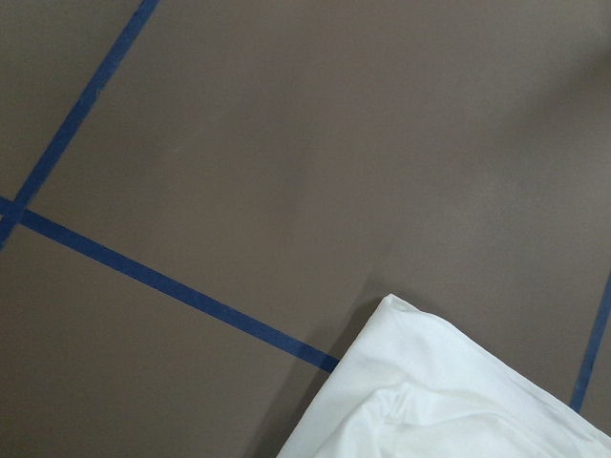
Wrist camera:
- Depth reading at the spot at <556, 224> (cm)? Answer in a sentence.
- The camera is 33.7 cm from the spot at <556, 224>.
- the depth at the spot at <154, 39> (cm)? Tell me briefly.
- 30.3 cm, roughly.
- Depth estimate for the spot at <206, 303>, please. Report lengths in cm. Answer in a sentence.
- It's about 28.3 cm away.
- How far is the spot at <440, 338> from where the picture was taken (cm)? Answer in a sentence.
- The camera is 30.0 cm from the spot at <440, 338>.
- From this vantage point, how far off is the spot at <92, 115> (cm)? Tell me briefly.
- Around 28.9 cm.
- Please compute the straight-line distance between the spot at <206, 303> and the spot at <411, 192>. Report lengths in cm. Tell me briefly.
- roughly 16.2 cm
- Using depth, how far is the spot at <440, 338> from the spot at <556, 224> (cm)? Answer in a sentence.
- They're about 13.1 cm apart.
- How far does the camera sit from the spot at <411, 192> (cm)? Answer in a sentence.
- I'd say 31.9 cm.
